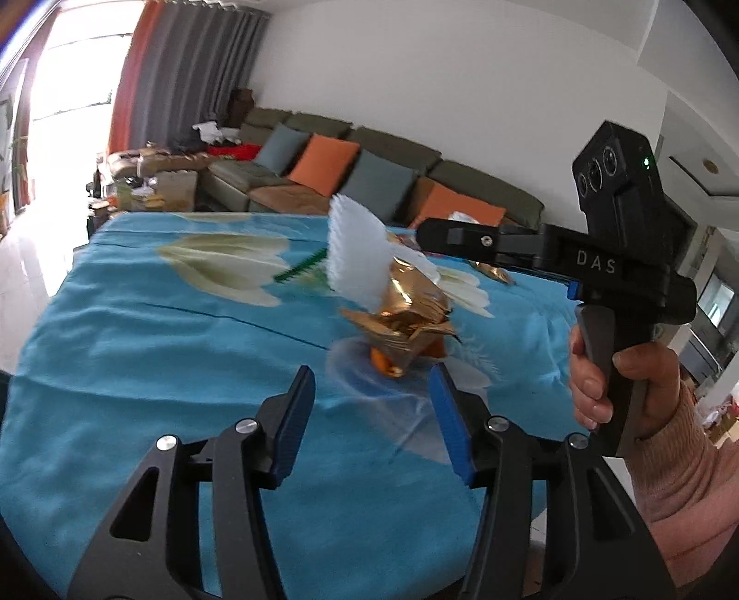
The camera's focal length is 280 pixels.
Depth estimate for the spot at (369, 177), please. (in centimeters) ~155.0 cm
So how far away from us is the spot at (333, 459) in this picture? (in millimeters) ~132 mm
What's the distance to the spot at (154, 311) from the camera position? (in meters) ~0.164 m
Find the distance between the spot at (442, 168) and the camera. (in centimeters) ~153.5 cm
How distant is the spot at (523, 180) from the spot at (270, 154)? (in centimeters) ~175.8 cm
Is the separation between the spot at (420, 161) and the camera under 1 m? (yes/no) No
